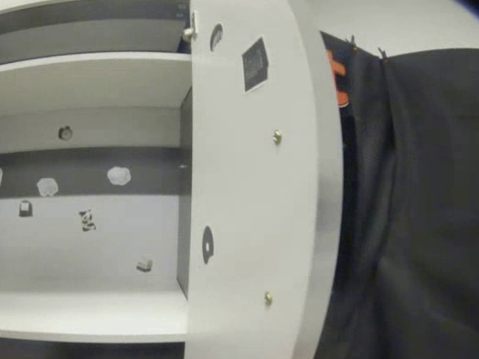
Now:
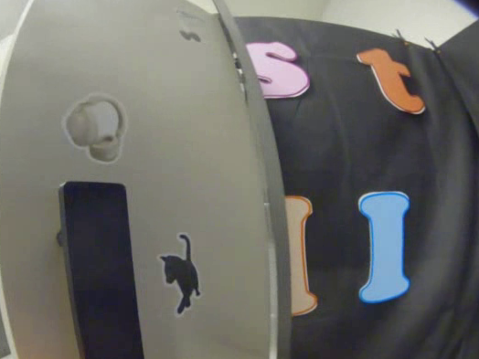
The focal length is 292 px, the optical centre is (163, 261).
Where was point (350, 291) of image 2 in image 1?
hidden
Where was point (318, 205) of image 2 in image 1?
hidden
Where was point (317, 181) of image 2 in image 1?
hidden
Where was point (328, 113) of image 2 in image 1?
hidden
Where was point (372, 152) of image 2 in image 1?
hidden
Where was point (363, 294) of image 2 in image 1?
hidden
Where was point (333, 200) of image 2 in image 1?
hidden
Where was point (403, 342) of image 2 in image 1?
hidden
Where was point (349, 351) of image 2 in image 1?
hidden
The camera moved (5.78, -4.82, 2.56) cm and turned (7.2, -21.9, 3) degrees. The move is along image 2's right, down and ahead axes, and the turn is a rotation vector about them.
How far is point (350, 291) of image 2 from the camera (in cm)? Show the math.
Match in image 1: hidden, so can't triangulate
Depth ~ 57.6 cm
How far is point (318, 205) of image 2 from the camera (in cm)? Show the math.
Match in image 1: hidden, so can't triangulate
Depth ~ 57.4 cm
